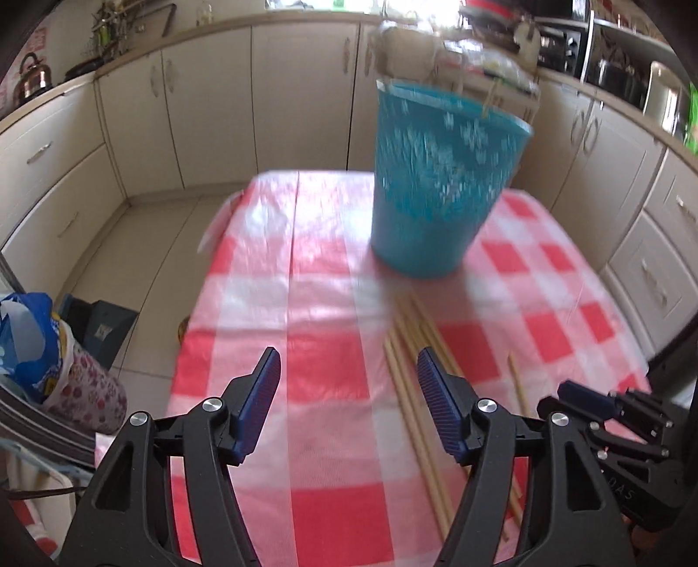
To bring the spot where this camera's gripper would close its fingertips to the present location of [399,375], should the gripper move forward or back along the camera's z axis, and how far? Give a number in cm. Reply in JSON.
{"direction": "forward", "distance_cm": 5.0}

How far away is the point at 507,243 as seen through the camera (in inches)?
11.85

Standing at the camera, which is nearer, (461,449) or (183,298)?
(461,449)

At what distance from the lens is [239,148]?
0.91 m

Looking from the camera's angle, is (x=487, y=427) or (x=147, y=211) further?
(x=147, y=211)

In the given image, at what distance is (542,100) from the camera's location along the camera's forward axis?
2.157ft

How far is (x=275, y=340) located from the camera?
189 millimetres

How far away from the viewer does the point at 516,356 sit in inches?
7.65

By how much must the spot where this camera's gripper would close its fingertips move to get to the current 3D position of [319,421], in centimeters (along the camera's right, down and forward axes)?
(-1.7, 5.2, 2.2)

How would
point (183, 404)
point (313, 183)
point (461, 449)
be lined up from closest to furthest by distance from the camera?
1. point (461, 449)
2. point (183, 404)
3. point (313, 183)

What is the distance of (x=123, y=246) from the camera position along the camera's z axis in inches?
32.85

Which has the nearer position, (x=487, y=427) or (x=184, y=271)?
(x=487, y=427)

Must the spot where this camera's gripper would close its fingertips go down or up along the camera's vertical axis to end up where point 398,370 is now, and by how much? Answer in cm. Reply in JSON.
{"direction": "down", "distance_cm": 2.7}

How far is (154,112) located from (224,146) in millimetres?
367

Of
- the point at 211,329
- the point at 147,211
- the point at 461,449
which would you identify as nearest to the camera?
the point at 461,449

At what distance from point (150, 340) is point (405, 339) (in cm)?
73.5

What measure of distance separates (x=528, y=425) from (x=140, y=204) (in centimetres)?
152.8

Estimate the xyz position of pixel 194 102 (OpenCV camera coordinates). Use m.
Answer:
(-0.578, -0.689, 0.723)

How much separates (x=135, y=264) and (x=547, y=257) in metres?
1.18

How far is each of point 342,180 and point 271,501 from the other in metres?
0.37

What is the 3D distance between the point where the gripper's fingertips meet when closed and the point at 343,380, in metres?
0.05

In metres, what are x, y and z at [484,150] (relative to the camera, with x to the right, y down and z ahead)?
(0.088, -0.085, 0.140)

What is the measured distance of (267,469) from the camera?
4.97 inches

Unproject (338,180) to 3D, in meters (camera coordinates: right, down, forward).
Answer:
(-0.012, -0.145, 0.357)

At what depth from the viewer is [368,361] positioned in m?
0.19

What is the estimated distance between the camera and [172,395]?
5.72 inches

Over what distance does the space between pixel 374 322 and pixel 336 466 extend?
11.3 cm
